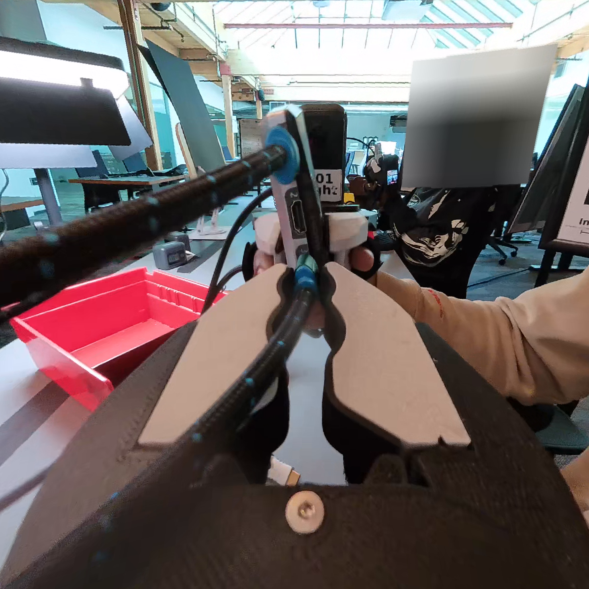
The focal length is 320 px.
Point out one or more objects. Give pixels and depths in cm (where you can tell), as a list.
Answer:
- silver switch (291, 197): 12.3 cm
- blue-collared cable plug (305, 275)

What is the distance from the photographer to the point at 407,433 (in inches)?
2.55

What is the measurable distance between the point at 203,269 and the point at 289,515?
862 mm

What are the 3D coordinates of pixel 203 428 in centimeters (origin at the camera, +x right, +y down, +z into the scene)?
(-1.8, 2.7, 6.7)

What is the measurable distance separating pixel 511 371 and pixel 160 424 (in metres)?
0.40

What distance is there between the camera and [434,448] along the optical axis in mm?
62

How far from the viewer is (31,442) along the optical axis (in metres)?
0.38

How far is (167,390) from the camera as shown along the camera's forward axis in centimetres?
7.5

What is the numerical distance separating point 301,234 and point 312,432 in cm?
30.7

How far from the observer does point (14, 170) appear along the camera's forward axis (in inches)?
191.78

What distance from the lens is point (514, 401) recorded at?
15.06 inches

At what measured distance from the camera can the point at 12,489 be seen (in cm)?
32.7

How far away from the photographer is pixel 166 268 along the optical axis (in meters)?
0.86

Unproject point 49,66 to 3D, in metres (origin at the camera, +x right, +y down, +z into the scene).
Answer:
(-0.292, -0.273, 0.398)
